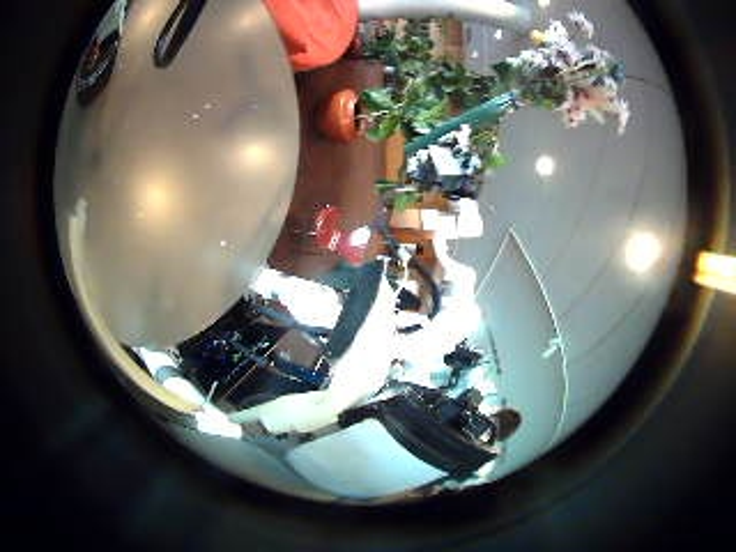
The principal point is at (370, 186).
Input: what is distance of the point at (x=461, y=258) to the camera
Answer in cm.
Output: ~429.7 centimeters
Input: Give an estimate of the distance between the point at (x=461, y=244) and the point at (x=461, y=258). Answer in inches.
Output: ~17.0 inches
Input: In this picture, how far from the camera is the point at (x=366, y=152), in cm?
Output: ~412.6 centimeters
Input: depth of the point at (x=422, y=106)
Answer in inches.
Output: ~40.4 inches
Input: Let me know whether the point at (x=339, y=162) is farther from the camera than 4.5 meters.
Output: nope
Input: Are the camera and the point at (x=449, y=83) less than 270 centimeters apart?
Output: yep
